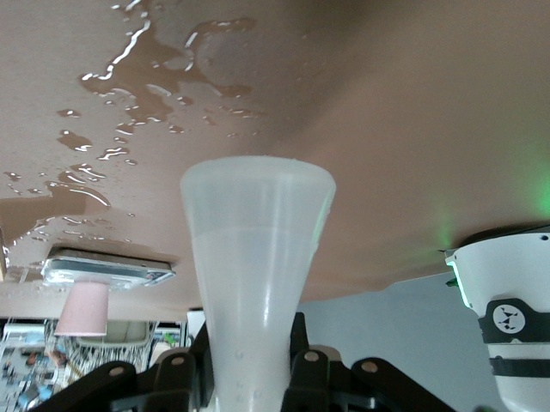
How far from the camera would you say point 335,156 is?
29.1 centimetres

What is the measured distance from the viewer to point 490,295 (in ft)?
1.532

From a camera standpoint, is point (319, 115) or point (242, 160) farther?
point (319, 115)

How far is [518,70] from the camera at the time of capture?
0.203 m

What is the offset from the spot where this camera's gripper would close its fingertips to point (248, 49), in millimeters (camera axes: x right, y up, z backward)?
(-5, 148, -21)

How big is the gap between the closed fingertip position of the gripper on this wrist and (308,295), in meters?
0.858

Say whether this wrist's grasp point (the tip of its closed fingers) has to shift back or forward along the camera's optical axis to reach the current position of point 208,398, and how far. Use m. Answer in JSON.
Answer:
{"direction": "back", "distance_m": 0.039}

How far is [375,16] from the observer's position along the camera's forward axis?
168 millimetres

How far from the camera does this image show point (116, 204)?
37.5cm

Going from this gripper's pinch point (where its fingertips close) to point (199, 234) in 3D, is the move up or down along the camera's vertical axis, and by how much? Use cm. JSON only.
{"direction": "up", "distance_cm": 4.9}

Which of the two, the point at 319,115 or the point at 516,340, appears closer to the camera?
the point at 319,115

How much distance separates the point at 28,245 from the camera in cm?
50.5

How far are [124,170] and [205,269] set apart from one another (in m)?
0.221

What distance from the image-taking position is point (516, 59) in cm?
19.5

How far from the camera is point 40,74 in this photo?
199 mm

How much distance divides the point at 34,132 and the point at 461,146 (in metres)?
0.342

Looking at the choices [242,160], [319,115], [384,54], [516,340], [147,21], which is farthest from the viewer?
[516,340]

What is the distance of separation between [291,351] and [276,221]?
50 millimetres

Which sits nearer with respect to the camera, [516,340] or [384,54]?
[384,54]

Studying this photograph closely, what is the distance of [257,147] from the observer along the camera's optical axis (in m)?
0.275

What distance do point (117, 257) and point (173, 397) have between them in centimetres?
52.3

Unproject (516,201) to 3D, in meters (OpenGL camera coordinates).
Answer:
(0.280, 0.007, -0.385)

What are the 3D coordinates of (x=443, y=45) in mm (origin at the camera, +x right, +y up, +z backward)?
(93, 91, -185)

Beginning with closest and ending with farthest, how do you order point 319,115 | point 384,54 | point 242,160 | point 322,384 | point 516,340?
1. point 322,384
2. point 242,160
3. point 384,54
4. point 319,115
5. point 516,340

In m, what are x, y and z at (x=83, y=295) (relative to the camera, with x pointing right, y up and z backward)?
(-0.318, -0.146, -0.543)

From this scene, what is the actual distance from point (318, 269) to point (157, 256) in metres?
0.312

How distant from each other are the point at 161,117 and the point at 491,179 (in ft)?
1.050
